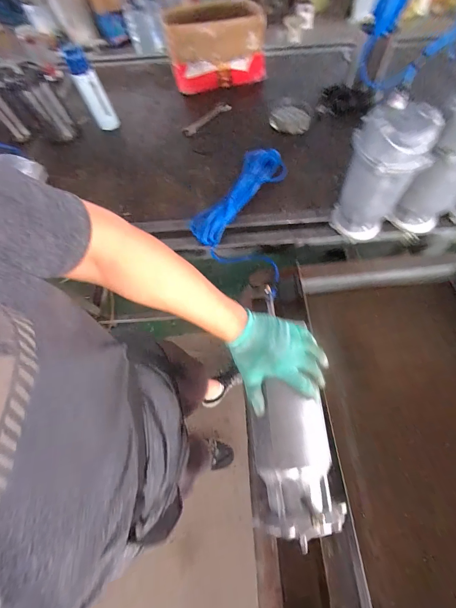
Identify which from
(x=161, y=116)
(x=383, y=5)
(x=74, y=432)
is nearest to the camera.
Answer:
(x=74, y=432)

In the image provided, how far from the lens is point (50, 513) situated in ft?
0.769

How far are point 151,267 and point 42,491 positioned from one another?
0.216 m

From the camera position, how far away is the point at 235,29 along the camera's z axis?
82.3cm

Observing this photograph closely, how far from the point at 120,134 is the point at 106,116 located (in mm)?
73

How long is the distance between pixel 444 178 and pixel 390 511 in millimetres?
764

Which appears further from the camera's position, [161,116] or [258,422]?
[161,116]

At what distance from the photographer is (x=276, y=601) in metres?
0.474

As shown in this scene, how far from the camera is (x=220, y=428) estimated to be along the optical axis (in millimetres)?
1402

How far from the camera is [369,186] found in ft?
1.684

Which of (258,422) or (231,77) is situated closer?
(258,422)

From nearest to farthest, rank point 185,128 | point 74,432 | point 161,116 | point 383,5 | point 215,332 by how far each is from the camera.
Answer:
point 74,432
point 215,332
point 383,5
point 185,128
point 161,116

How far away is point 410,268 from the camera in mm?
648

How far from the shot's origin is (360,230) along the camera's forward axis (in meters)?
0.660

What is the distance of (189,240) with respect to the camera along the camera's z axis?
0.725 metres

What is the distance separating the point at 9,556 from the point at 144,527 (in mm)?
217

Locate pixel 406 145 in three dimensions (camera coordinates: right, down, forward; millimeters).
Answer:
(323, -288, 419)

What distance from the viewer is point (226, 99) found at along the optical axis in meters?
0.952

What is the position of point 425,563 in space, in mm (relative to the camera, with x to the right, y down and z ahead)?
(404, 505, 588)

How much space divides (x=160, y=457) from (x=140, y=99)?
4.124 ft

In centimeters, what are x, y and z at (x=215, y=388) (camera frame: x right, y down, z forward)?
(-3.8, 33.5, 122.8)

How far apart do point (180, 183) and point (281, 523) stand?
2.693 ft

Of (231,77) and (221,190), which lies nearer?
(221,190)
